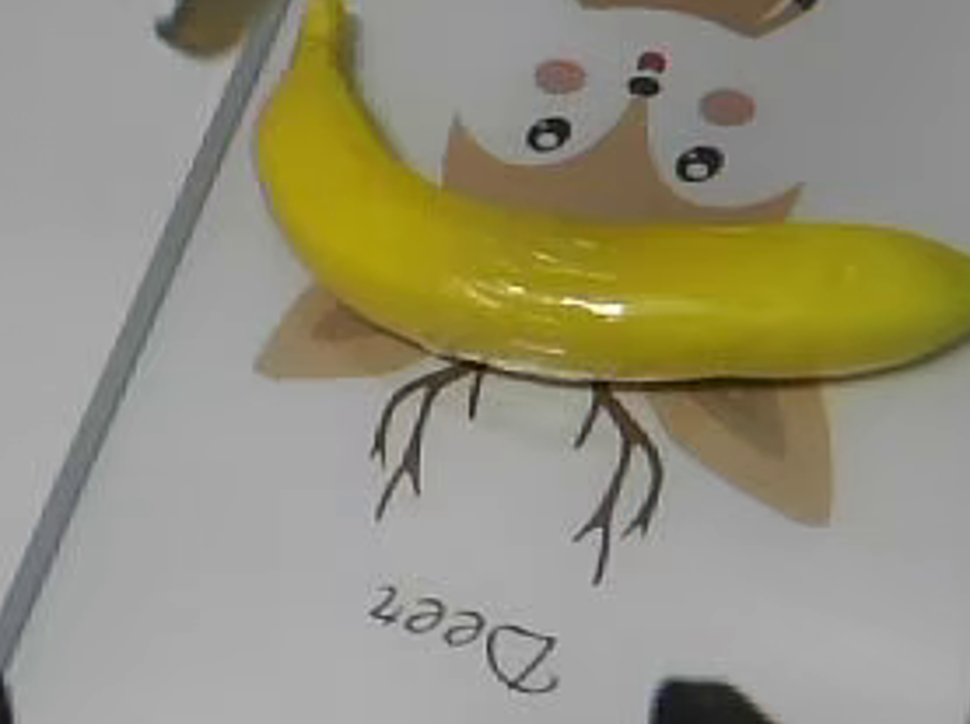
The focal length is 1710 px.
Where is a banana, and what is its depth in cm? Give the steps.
Position in the image: (495, 285)
Edge pixels: (261, 123), (867, 371)
Apparent span = √((867 - 261)² + (371 - 123)²) = 655 px
Actual span ≈ 15.5 cm
Distance from the camera = focal length · actual span / apparent span = 1710 · 15.5 / 655 = 40.5 cm
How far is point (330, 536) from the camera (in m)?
0.411
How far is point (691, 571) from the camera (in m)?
0.386
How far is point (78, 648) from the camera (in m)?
0.416
